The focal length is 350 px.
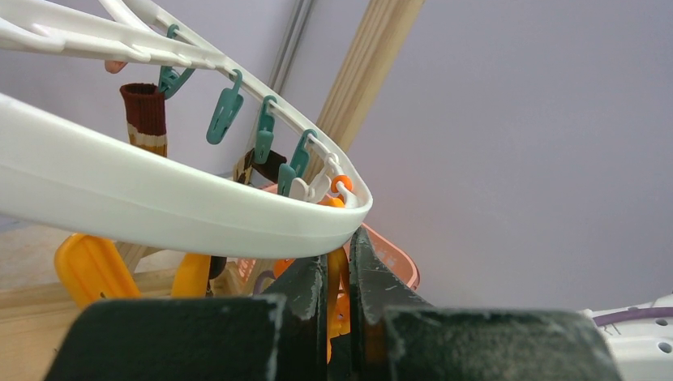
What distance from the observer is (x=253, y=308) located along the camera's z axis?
0.039 m

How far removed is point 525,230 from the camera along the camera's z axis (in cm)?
62.1

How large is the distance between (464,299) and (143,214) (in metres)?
0.743

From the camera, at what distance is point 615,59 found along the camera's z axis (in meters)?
0.490

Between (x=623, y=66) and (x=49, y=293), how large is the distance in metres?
0.839

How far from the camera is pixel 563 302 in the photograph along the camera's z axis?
0.613 meters

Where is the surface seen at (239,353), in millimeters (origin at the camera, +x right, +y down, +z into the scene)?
(-10, 16, 35)

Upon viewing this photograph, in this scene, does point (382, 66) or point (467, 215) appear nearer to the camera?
point (382, 66)

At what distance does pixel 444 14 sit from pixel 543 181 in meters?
0.336

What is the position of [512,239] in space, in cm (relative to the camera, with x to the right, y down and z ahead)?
(32.4, 9.0, 63.7)

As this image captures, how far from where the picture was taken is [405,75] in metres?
0.677

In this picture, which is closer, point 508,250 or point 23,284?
point 23,284

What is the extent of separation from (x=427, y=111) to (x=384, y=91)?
100mm

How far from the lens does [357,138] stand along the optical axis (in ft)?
2.517

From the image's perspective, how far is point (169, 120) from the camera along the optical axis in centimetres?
70.7

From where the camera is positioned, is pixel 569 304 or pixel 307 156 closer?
pixel 307 156

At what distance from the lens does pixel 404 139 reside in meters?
0.709
